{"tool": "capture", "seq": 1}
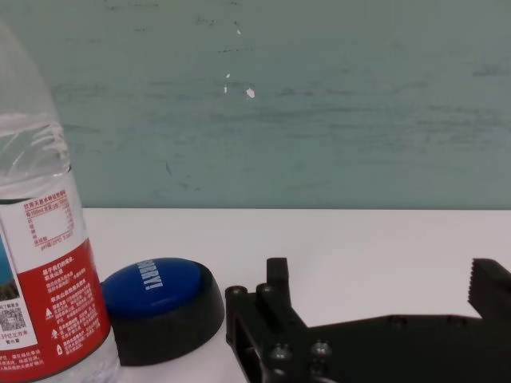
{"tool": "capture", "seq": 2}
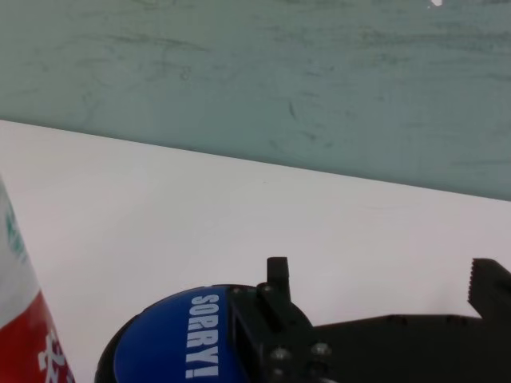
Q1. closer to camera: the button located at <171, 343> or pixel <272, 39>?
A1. button located at <171, 343>

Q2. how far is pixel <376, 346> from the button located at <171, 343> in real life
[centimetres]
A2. 7.9

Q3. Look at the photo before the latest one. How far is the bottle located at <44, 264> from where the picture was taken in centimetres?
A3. 21.3

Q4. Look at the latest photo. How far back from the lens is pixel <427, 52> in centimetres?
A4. 30.5

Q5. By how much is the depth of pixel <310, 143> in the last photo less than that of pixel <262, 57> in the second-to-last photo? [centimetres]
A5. 8.4

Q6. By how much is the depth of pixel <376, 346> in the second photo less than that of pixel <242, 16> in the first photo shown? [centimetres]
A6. 34.7

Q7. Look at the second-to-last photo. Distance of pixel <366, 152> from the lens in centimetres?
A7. 47.3

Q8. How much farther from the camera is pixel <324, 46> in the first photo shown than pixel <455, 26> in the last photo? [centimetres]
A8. 15.9

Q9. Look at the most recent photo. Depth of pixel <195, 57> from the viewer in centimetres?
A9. 41.0

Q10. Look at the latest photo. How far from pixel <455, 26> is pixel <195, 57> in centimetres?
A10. 21.0

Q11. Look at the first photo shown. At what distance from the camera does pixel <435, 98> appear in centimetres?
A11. 44.0

